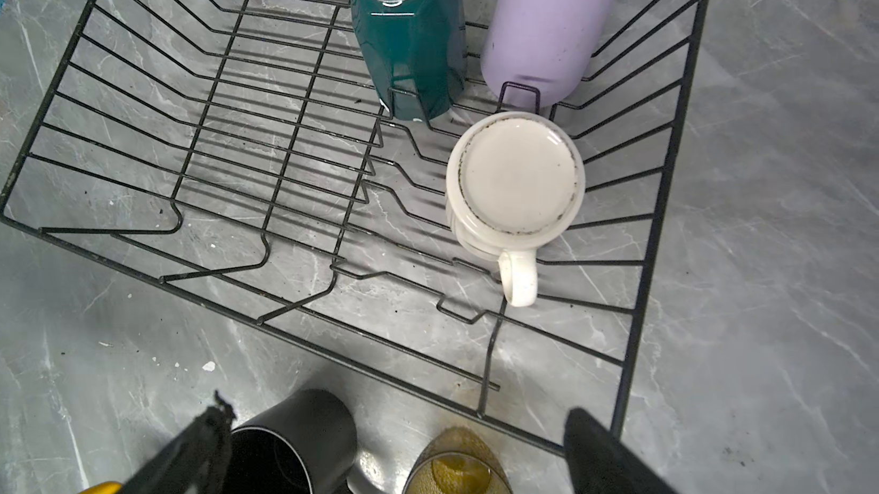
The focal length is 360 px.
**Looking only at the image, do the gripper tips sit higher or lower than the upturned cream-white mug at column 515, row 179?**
Lower

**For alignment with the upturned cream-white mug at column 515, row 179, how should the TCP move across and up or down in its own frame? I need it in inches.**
Right 3.0 inches, up 0.5 inches

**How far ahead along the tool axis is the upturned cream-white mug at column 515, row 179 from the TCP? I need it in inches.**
Approximately 5.5 inches

